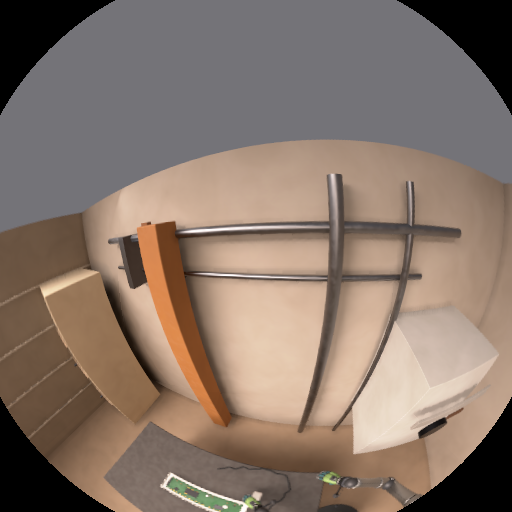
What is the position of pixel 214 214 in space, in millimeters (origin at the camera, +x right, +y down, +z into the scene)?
(-228, -228, 930)

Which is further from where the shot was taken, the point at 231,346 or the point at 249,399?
the point at 249,399

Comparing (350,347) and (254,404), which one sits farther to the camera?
(254,404)

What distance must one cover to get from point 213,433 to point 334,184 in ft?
8.540

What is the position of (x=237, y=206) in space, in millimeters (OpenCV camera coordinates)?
(-96, -256, 883)

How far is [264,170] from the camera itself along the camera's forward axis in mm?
796

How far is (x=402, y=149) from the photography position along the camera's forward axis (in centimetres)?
55.5

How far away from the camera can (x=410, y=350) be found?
49.9cm

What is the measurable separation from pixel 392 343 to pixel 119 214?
85.49 inches

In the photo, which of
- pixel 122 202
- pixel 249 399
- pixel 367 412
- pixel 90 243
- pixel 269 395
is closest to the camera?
pixel 367 412

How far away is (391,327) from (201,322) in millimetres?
1254

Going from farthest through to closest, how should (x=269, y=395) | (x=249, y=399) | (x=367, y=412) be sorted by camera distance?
1. (x=249, y=399)
2. (x=269, y=395)
3. (x=367, y=412)

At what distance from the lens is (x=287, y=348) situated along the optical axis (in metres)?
1.043

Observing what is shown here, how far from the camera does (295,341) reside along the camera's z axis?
101.1 centimetres

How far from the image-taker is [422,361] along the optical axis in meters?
0.406

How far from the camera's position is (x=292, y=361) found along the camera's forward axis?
41.95 inches

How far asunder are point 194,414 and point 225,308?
1868 millimetres

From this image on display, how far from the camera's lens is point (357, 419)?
770mm

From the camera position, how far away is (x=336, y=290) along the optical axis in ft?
2.436

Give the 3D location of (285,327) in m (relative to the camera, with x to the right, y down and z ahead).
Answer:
(0.179, 0.434, 1.000)

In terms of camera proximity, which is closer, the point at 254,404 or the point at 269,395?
the point at 269,395

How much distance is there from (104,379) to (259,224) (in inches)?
86.43

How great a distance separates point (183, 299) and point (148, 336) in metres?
1.067
